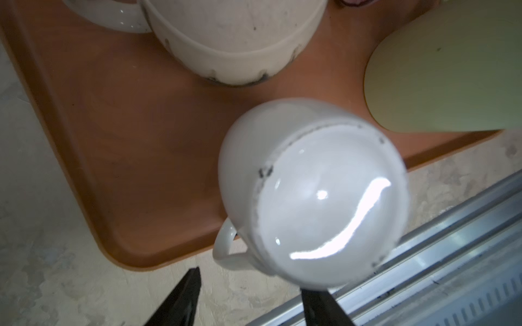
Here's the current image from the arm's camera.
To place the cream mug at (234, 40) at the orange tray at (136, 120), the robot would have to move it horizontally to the left in the image.
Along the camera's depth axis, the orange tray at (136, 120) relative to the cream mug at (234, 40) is farther.
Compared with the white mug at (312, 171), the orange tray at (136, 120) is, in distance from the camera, farther.
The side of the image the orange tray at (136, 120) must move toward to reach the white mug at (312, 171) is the right.
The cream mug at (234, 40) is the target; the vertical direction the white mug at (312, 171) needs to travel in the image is up.
